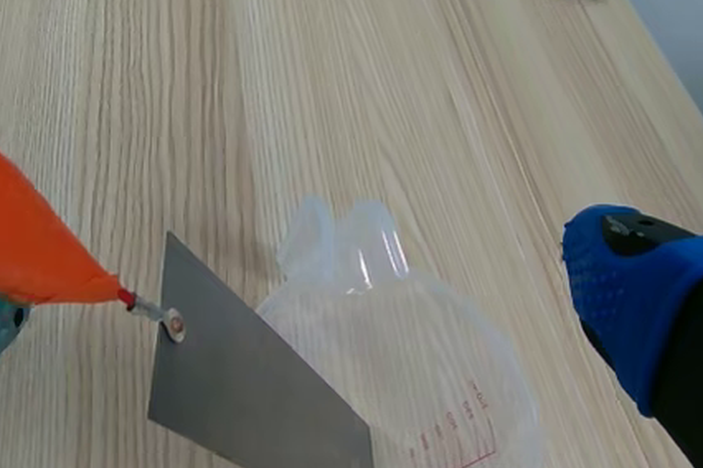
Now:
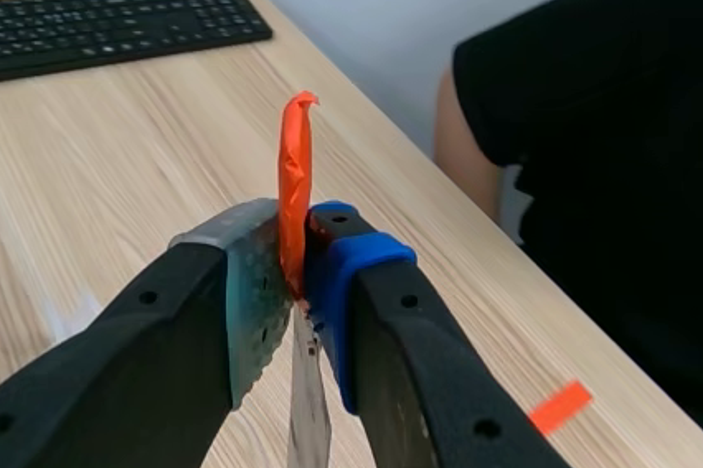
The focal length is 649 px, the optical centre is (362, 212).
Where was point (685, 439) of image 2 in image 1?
out of view
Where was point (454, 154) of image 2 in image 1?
out of view
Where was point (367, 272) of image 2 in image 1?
on the gripper
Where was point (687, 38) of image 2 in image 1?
out of view
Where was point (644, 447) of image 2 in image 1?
out of view
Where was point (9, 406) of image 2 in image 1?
on the gripper
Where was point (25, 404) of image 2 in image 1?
on the gripper
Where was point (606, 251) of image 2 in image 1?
out of view
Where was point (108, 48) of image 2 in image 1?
out of view
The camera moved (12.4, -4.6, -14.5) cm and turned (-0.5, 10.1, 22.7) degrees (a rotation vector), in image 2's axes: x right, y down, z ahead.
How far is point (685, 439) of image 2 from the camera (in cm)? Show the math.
Match in image 1: out of view, so can't triangulate
Depth ≈ 50.2 cm
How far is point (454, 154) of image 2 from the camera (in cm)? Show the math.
Match in image 1: out of view, so can't triangulate
Depth ≈ 71.8 cm
